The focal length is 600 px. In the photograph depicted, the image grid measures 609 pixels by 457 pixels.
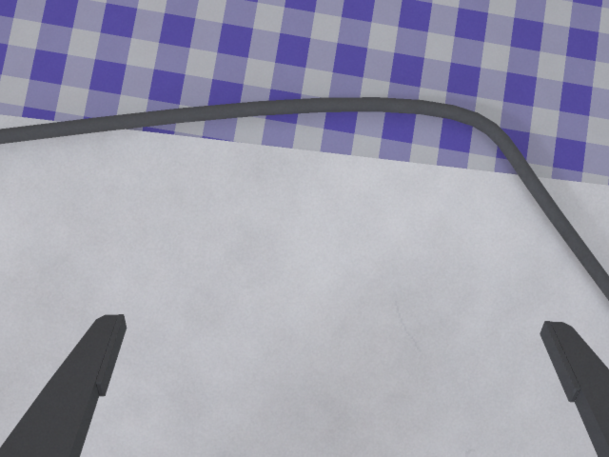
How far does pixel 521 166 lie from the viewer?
18.9 cm

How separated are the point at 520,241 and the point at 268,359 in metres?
0.088

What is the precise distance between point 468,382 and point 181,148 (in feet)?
0.379

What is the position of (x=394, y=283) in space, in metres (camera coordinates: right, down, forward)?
(0.028, 0.017, 0.188)

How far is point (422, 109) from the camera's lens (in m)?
0.189

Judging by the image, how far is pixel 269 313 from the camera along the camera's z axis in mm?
186

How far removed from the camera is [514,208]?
192 millimetres

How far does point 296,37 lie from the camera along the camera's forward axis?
0.638 feet

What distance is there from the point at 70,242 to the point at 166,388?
54mm

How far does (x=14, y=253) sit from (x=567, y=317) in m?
0.173

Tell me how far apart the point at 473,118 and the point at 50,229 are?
0.136 metres

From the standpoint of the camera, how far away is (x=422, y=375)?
186 mm

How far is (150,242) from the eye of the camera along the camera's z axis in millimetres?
186

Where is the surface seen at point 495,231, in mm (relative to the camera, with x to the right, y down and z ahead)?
(61, 1, 191)

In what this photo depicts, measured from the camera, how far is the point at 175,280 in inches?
7.31

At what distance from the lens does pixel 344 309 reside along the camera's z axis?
0.187 metres

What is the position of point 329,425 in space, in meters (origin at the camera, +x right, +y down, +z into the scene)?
(0.008, 0.060, 0.184)
